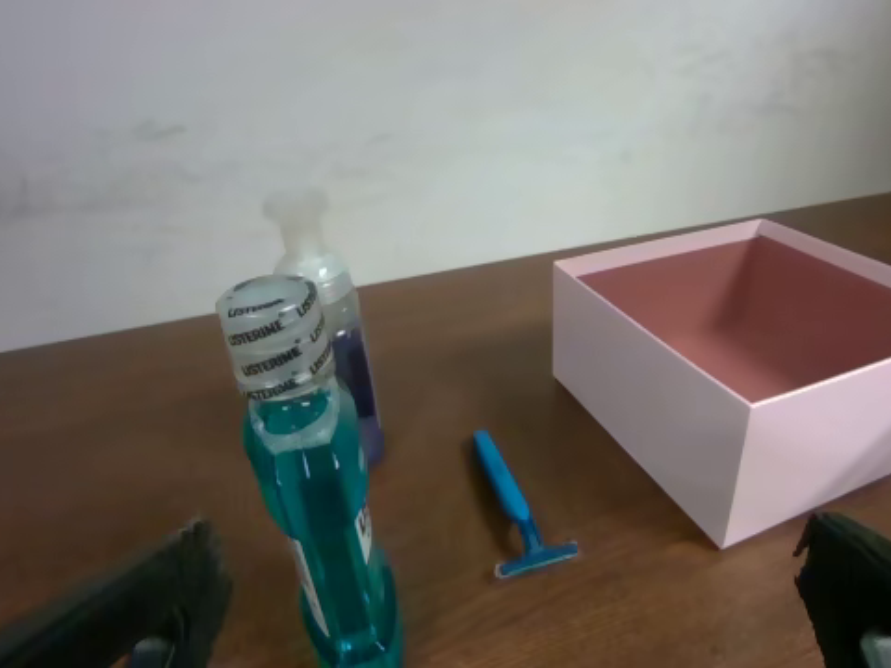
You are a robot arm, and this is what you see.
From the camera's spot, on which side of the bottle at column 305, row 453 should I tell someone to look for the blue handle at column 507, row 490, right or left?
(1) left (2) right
2
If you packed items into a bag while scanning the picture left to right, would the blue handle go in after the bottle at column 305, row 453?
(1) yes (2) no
1
